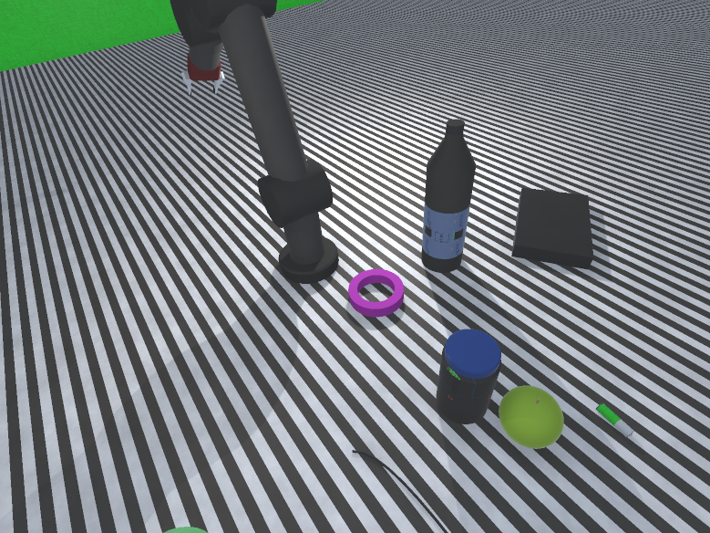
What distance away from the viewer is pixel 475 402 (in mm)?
536

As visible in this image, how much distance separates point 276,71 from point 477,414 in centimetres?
62.7

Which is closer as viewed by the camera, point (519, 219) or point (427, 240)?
point (427, 240)

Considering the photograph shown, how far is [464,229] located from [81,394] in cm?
77.2

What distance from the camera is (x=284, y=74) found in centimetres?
197.3

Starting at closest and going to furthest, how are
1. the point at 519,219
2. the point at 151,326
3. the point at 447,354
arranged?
the point at 447,354
the point at 151,326
the point at 519,219

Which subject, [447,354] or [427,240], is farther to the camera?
[427,240]

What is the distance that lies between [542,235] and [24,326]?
1.132 metres

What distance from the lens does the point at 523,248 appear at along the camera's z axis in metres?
0.829

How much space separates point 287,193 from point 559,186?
759 mm

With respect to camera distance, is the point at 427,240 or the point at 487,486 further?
the point at 427,240

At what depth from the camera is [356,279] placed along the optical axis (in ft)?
2.633

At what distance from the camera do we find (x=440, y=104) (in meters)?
1.522

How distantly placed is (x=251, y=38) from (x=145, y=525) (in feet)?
2.363

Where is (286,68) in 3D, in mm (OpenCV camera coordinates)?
(-362, -1048, 2042)

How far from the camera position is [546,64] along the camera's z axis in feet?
5.818

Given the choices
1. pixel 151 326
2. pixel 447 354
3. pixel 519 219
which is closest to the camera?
pixel 447 354

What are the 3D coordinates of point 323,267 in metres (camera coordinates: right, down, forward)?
(-0.068, 0.003, 0.823)

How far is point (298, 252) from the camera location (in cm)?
81.1

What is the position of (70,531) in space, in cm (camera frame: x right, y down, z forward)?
(-38.8, 36.2, 52.0)

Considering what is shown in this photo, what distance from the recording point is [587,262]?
796 mm

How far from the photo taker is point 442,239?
772 mm

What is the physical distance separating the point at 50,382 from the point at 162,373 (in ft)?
0.686
